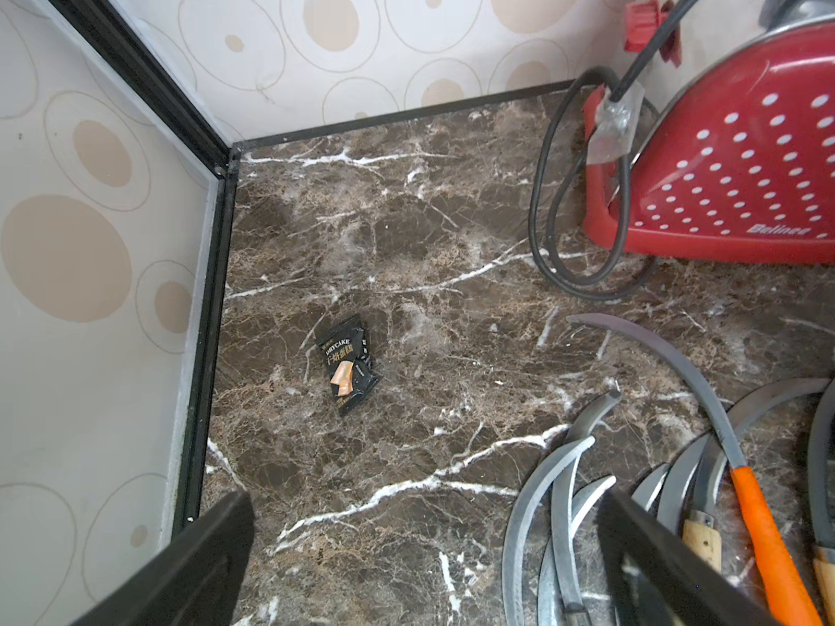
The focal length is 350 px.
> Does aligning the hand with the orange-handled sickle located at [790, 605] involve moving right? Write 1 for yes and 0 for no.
1
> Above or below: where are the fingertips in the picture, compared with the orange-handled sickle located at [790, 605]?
above
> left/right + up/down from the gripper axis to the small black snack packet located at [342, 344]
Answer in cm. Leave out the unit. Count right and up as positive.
[-8.1, -9.0]
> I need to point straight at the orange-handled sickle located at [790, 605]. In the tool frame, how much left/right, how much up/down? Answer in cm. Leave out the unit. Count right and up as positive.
[25.2, -19.1]
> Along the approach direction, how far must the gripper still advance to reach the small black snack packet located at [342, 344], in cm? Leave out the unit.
22.5
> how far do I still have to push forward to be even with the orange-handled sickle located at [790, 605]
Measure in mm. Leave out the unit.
68
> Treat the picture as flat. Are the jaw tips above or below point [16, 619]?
above
